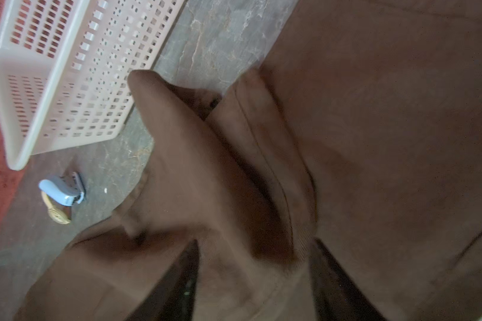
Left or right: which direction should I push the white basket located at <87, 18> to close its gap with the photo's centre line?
Right.
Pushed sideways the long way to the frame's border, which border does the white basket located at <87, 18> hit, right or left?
Right.
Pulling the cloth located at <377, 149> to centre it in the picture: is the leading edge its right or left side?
Left.
